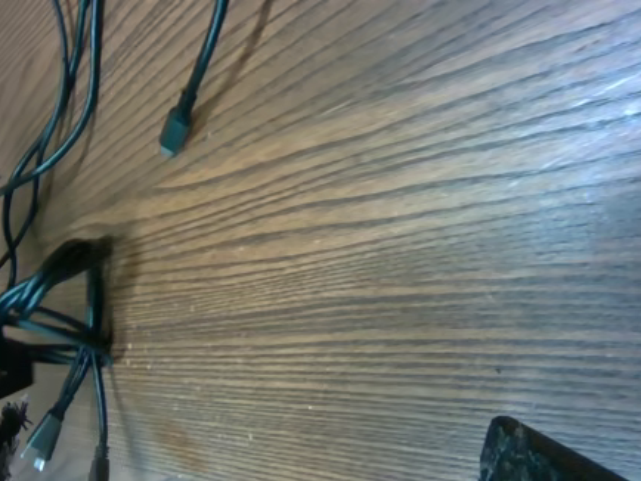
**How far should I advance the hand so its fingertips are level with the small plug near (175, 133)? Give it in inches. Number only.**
6.6

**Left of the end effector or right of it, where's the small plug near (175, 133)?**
left

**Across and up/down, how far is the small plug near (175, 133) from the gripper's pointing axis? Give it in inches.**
1.5 left, 1.2 up

